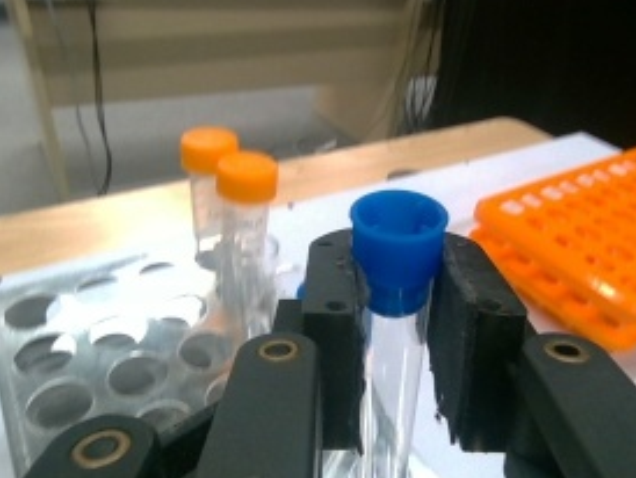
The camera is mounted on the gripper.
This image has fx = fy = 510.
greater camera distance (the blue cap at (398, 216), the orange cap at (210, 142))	orange cap
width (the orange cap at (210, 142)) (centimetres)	1.9
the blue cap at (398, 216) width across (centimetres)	1.7
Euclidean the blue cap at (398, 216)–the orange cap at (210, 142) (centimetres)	9.6
